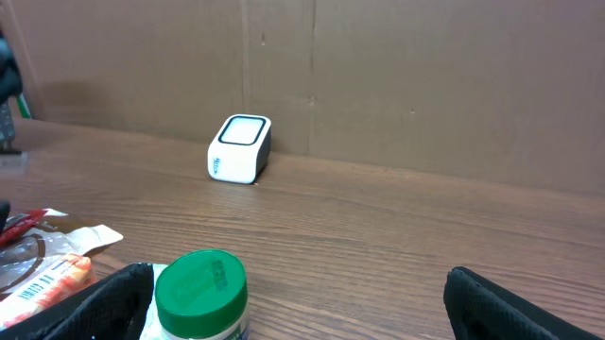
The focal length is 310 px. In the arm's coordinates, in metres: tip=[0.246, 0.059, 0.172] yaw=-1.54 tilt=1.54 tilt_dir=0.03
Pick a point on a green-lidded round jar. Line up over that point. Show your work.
Green-lidded round jar: pixel (200, 284)
Where the gripper would land: below the picture
Gap right in the picture ≈ -0.069 m
Gap up in the picture ≈ 0.093 m
Picture right, in the arm's axes = (cos(yaw), sin(yaw)) = (cos(-1.54), sin(-1.54)) = (0.031, -1.000)
Picture up, in the arm's axes = (-sin(yaw), cos(yaw)) = (1.000, 0.031)
Move = gap right × picture right + gap up × picture up = -0.069 × (0.031, -1.000) + 0.093 × (1.000, 0.031) = (0.091, 0.072) m
New position = tip + move = (0.246, 0.059) + (0.091, 0.072) = (0.337, 0.131) m
Distance to move = √(0.091² + 0.072²) = 0.116 m
Lined up before the move (within 0.02 m)? 0.116 ≥ 0.02, so no
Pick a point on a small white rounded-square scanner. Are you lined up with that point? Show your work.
Small white rounded-square scanner: pixel (240, 145)
Where the gripper would land: below the picture
Gap right in the picture ≈ -0.100 m
Gap up in the picture ≈ 0.417 m
Picture right, in the arm's axes = (cos(yaw), sin(yaw)) = (cos(-1.54), sin(-1.54)) = (0.031, -1.000)
Picture up, in the arm's axes = (-sin(yaw), cos(yaw)) = (1.000, 0.031)
Move = gap right × picture right + gap up × picture up = -0.100 × (0.031, -1.000) + 0.417 × (1.000, 0.031) = (0.414, 0.113) m
New position = tip + move = (0.246, 0.059) + (0.414, 0.113) = (0.660, 0.172) m
Distance to move = √(0.414² + 0.113²) = 0.429 m
Lined up (within 0.02 m)? 0.429 ≥ 0.02, so no
